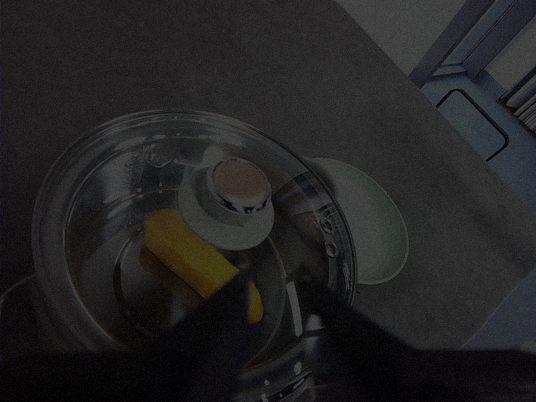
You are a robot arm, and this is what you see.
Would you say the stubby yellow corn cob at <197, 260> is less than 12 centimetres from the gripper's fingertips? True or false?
False.
